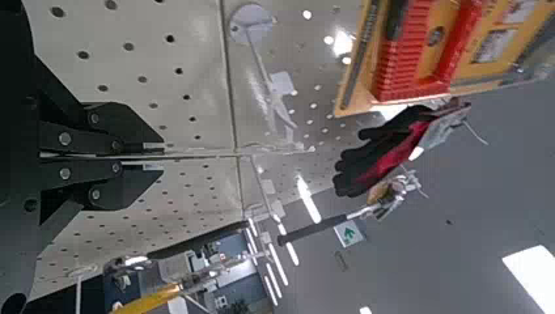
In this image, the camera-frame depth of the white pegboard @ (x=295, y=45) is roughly 256 millimeters.
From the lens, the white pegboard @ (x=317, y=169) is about 496 millimeters away.
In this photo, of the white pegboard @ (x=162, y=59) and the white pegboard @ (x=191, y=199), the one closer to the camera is the white pegboard @ (x=162, y=59).
